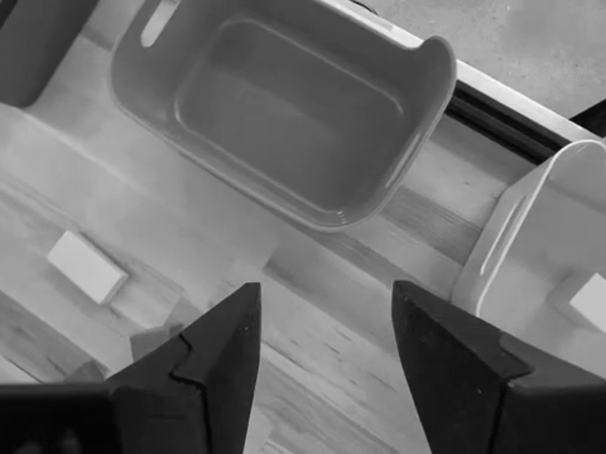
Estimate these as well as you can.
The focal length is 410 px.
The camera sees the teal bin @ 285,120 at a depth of 34 cm.
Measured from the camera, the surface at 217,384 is 6 cm away.
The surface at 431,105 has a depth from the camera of 28 cm.
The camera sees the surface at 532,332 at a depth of 32 cm.
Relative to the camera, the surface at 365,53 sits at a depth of 31 cm.
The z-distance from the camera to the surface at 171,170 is 34 cm.
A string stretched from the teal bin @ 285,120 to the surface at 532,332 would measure 26 cm.
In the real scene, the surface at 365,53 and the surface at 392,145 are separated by 7 cm, point to point.
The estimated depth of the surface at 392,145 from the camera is 32 cm.
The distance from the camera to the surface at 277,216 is 34 cm.
